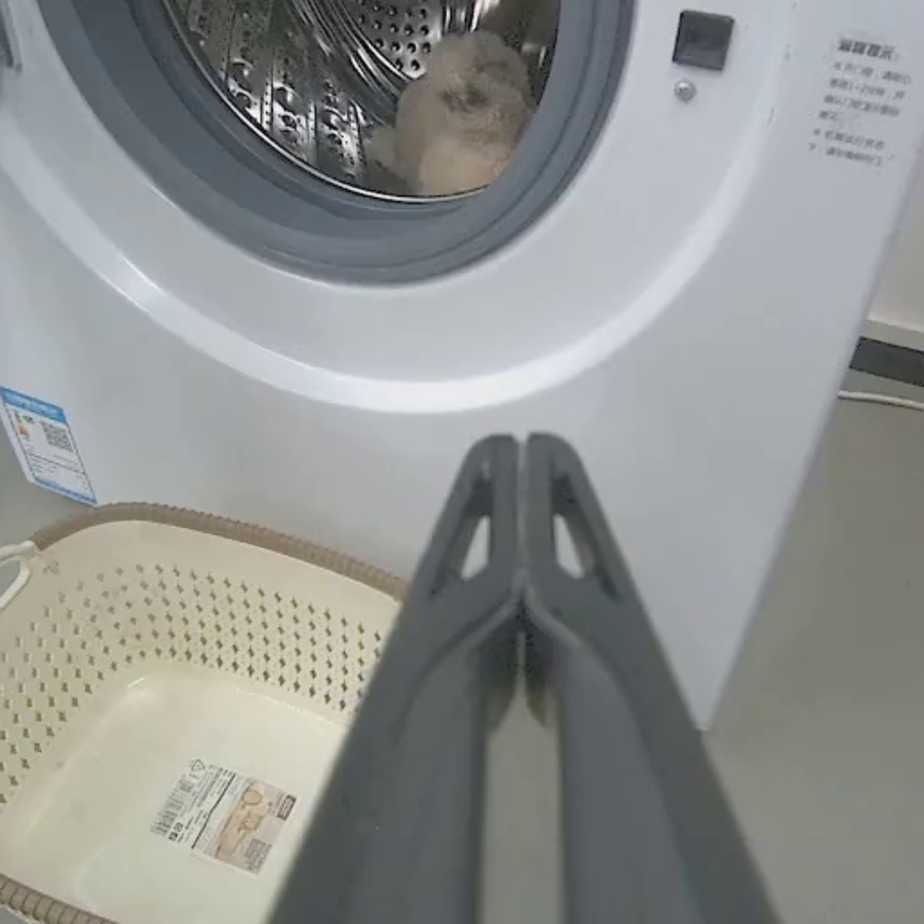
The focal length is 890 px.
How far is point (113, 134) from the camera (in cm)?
52.9
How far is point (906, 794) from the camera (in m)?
0.627
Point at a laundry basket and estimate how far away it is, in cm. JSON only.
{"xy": [98, 758], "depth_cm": 61.4}
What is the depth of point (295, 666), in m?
0.636
